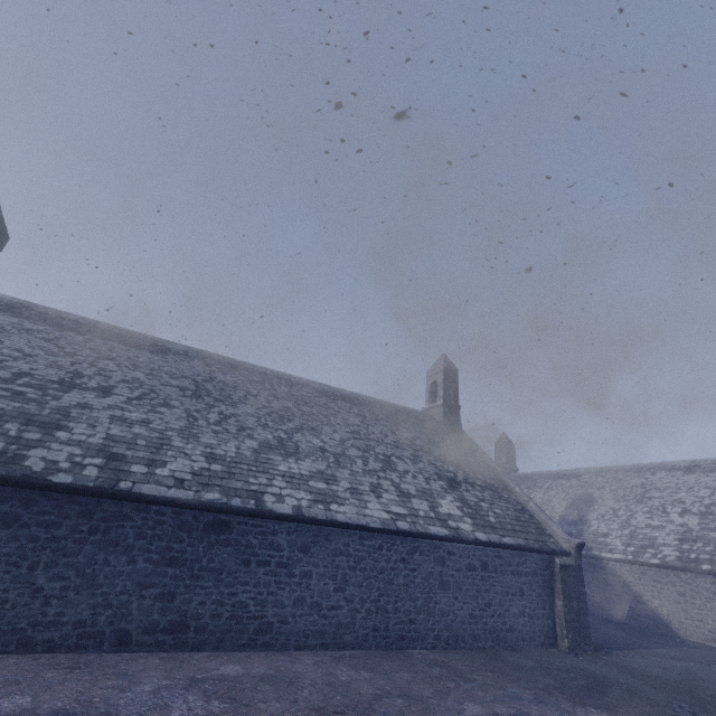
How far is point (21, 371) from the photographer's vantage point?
33.2ft

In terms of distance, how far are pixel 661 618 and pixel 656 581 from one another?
1.52 meters

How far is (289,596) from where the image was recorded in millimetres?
8734

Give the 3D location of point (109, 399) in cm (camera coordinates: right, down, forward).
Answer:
(-727, 122, 1045)

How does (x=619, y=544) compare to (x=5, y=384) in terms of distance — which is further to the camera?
(x=619, y=544)

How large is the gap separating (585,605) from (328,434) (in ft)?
35.1

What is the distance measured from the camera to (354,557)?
9.73m

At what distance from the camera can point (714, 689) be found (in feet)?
31.4

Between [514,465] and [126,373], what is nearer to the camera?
[126,373]

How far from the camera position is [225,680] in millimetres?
6520

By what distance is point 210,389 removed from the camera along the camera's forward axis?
43.9 feet

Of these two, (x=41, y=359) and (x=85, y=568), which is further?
(x=41, y=359)

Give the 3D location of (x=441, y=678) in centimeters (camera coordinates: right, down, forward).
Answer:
(185, 710, 793)

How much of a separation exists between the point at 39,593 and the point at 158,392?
605cm

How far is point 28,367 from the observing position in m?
10.4

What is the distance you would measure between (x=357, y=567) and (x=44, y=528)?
23.4 feet

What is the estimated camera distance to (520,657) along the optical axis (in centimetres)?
1021

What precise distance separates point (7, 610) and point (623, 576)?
24.7m

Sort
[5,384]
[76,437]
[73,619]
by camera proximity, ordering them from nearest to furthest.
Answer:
1. [73,619]
2. [76,437]
3. [5,384]

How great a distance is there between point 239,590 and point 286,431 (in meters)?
5.22

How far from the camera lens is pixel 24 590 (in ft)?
22.3

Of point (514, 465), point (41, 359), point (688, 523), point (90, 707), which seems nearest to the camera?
point (90, 707)

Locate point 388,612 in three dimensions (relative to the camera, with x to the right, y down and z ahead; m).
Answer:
(0.83, 6.87, 9.66)
